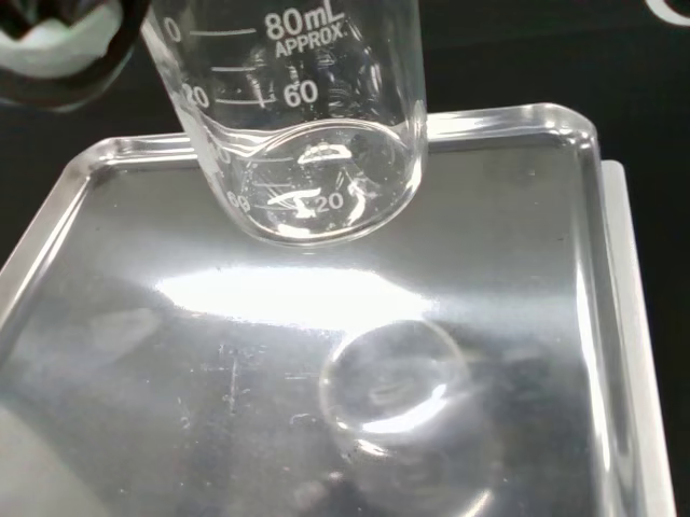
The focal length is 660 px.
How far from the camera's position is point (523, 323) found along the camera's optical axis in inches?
6.63

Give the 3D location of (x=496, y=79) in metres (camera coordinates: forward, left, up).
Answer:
(0.356, -0.080, 0.097)

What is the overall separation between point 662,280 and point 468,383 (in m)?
0.131

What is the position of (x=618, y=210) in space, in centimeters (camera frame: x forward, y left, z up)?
(21.1, -8.6, 1.6)

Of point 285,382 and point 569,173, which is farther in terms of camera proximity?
point 569,173

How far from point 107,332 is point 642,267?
7.76 inches

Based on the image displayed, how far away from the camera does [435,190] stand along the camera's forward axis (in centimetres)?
20.6

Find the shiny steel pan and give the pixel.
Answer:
[163,409]

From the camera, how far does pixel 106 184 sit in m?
0.244

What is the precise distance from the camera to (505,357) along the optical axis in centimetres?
16.3

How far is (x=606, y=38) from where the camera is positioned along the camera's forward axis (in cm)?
35.9

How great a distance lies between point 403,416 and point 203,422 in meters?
0.052

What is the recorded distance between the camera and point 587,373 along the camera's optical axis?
156 millimetres

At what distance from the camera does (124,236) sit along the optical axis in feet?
0.737

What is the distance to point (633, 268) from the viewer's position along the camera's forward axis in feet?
0.628

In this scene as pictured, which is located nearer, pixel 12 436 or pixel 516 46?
pixel 12 436

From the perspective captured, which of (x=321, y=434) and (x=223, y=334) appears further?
(x=223, y=334)

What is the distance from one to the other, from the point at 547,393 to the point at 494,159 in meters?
0.084
